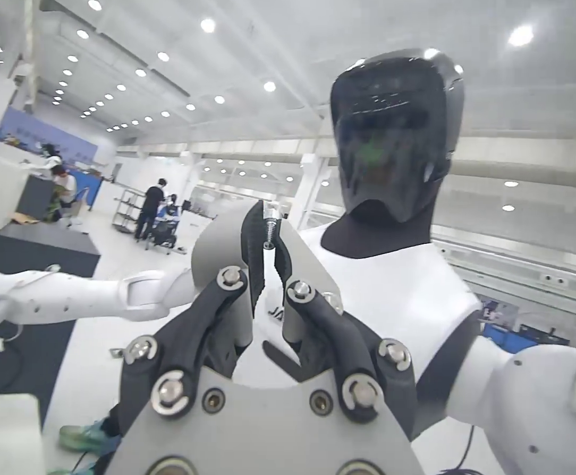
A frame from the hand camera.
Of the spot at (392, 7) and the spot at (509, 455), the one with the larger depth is the spot at (392, 7).
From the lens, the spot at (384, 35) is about 3.9 metres away.
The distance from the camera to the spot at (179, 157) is 7.6 metres.
